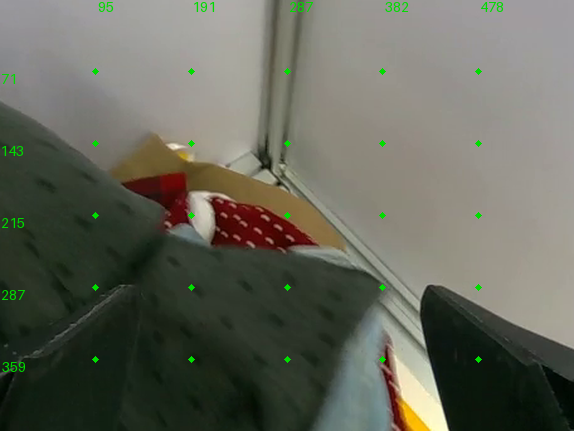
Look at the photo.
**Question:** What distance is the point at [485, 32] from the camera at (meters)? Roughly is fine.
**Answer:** 0.32 metres

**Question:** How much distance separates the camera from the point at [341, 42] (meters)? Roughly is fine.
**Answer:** 0.42 metres

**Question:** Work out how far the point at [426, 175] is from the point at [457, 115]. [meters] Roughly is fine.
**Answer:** 0.07 metres

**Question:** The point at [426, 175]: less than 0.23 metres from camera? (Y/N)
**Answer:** N

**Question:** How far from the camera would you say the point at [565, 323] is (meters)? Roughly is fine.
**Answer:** 0.39 metres

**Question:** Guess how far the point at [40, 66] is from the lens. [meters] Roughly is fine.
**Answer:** 0.33 metres

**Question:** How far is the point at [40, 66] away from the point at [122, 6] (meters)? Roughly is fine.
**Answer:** 0.07 metres

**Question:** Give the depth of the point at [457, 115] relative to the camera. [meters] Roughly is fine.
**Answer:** 0.37 metres

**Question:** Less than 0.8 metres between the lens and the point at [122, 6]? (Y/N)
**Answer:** Y

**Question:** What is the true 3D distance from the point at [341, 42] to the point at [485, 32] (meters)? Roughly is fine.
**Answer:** 0.13 metres

